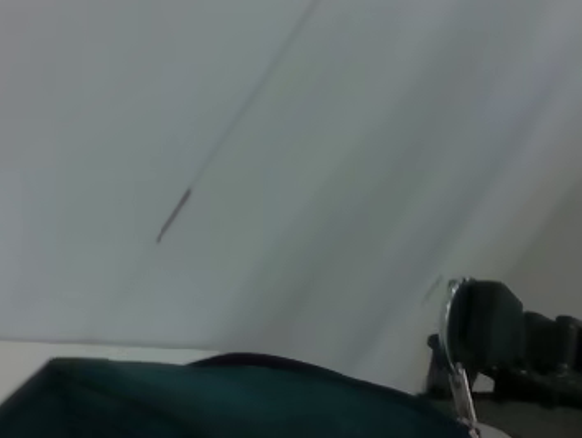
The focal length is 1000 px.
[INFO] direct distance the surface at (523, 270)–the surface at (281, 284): 0.78 metres
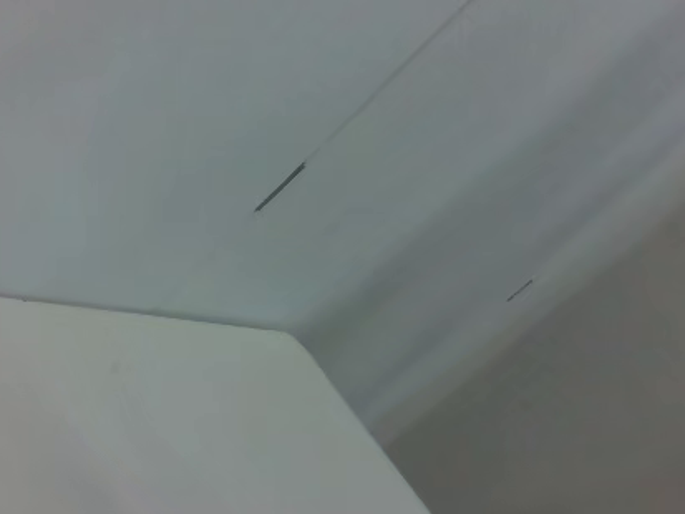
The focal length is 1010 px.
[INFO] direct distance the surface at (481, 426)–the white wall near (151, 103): 1.21 metres
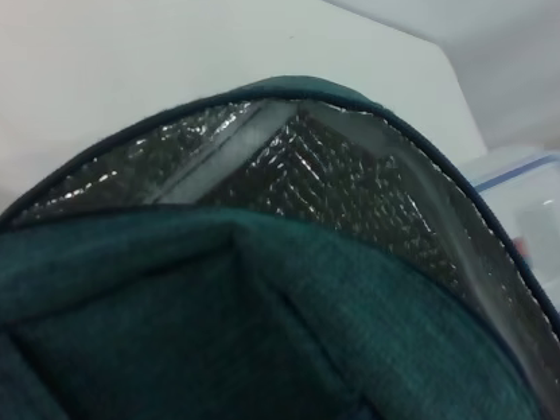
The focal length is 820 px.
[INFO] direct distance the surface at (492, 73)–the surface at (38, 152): 0.77 metres
